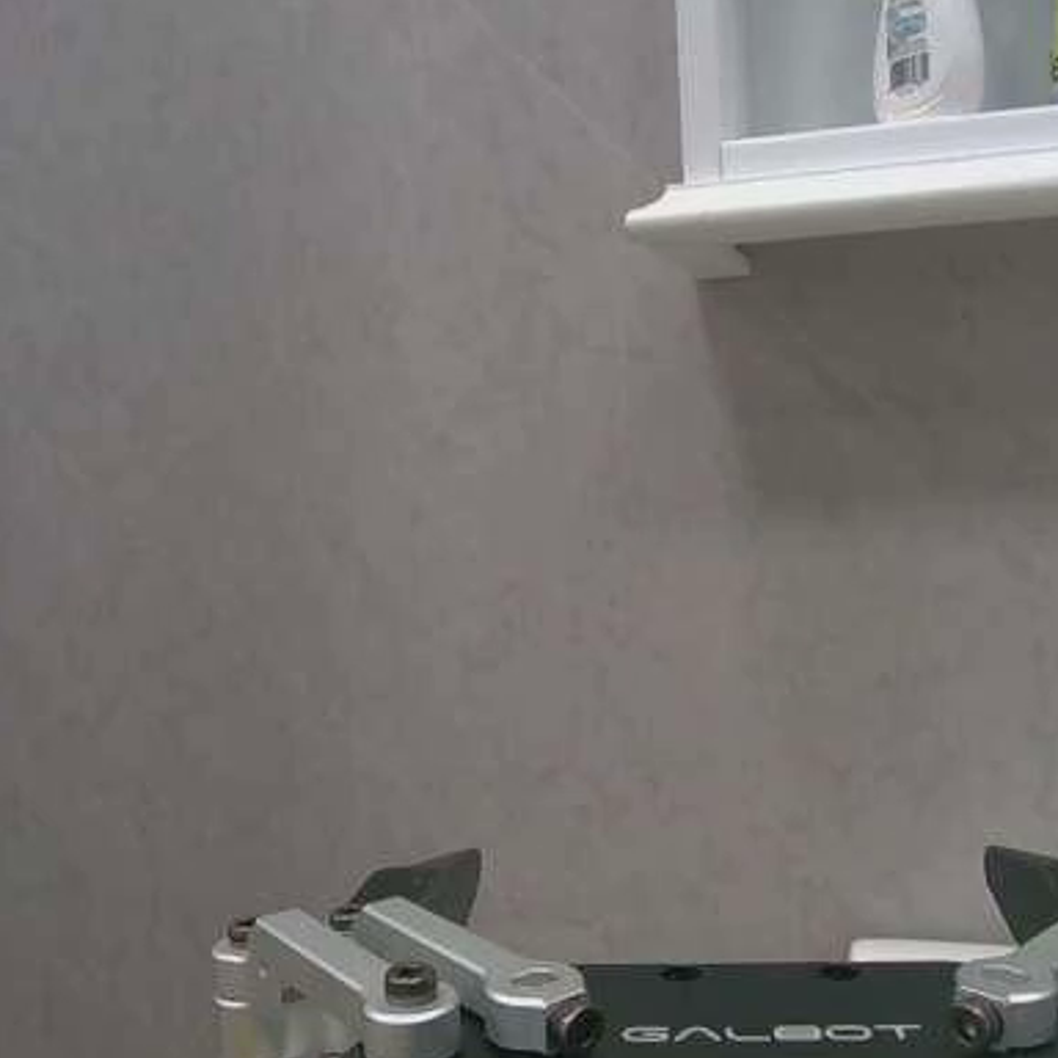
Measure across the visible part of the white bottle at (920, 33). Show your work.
Real span ≈ 4.2 cm
Edge pixels: (880, 33), (982, 33)
Apparent span = 982 − 880 = 102 px
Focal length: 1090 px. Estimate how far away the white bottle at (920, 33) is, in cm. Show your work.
Depth = focal length × real span ÷ apparent span = 1090 × 4.2 ÷ 102 = 44.9 cm
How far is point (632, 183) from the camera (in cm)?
57.7
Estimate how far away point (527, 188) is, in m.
0.59
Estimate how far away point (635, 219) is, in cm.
45.5
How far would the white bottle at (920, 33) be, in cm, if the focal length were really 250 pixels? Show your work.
Depth = focal length × real span ÷ apparent span = 250 × 4.2 ÷ 102 = 10.3 cm
